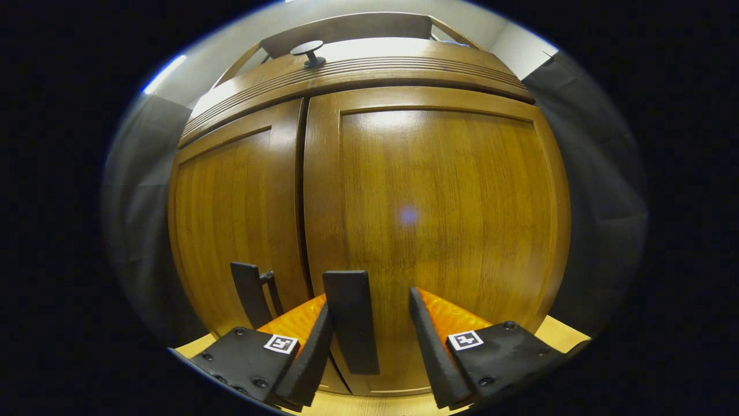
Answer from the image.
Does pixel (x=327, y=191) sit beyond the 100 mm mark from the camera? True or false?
true
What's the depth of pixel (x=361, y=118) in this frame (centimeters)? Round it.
15
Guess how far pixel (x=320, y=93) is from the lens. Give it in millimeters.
157
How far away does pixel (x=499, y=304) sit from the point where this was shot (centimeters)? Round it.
13
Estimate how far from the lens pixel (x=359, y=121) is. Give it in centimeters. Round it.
15
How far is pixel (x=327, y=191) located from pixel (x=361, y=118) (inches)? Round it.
3
